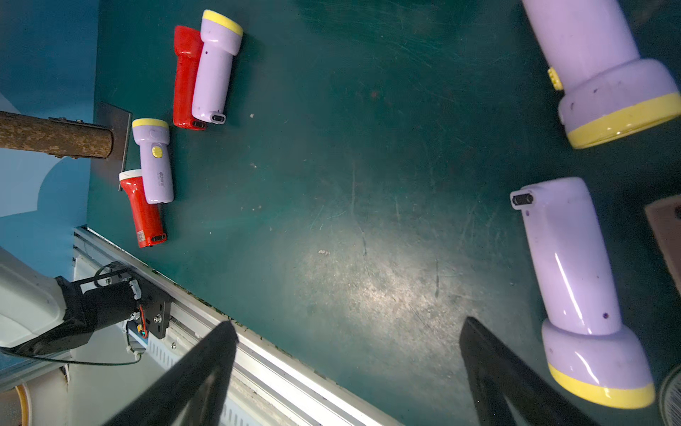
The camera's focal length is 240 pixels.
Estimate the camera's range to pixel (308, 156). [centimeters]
27.2 cm

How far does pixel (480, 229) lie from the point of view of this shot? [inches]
7.8 in

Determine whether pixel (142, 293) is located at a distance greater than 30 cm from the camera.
yes

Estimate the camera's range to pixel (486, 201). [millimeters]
196 mm

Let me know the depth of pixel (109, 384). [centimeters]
48.7 cm

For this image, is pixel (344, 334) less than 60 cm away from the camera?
yes

